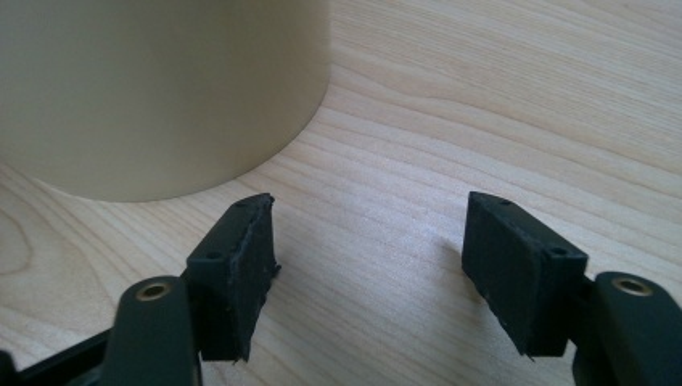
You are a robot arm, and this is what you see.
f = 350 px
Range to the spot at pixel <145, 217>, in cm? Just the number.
11.7
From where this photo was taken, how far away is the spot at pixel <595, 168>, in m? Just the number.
0.128
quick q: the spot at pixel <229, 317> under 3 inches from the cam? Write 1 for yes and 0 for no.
1
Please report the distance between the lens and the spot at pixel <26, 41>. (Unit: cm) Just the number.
6.5
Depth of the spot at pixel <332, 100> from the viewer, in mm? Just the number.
145
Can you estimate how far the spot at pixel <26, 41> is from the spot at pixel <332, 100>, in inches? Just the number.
3.8
